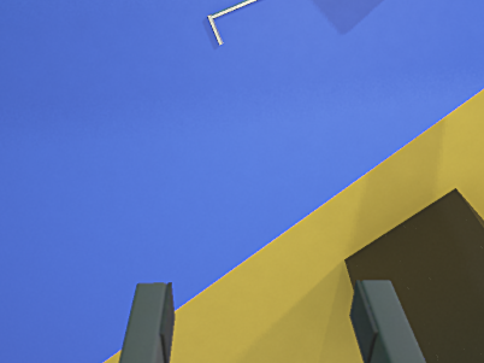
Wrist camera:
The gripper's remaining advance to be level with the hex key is 29 cm.
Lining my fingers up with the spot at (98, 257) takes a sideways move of 16 cm left.
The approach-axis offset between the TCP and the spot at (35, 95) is 30 cm.
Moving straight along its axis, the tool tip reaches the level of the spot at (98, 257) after 31 cm.
